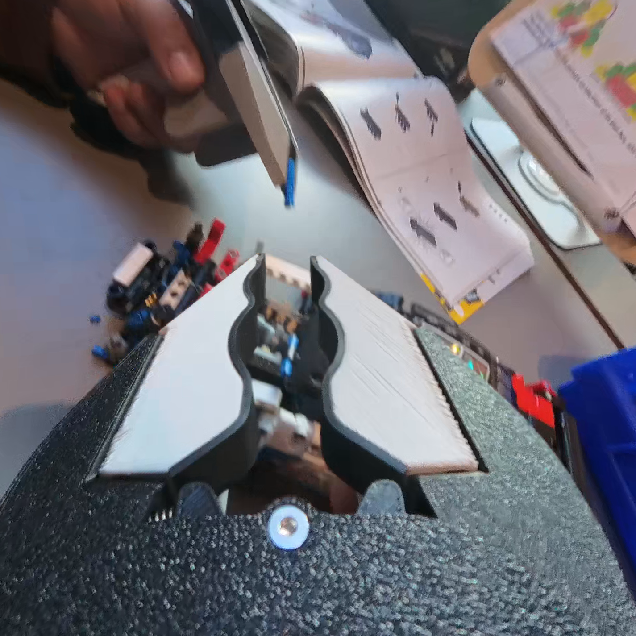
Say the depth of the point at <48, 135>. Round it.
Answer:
21 centimetres.
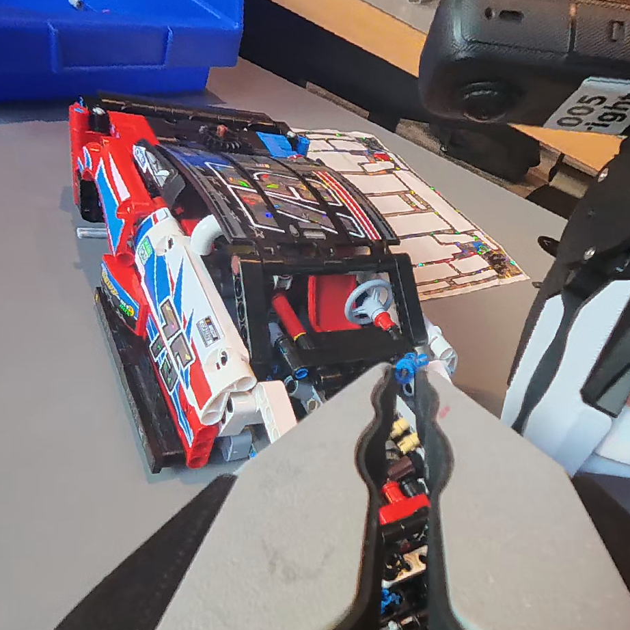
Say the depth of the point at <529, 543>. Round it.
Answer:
7 centimetres.
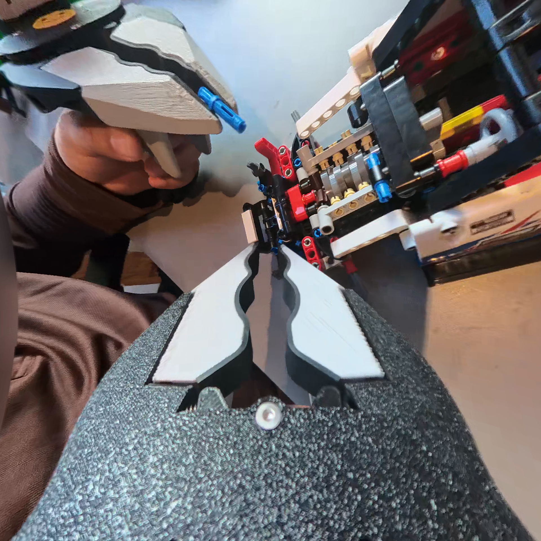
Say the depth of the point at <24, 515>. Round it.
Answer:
14 centimetres.
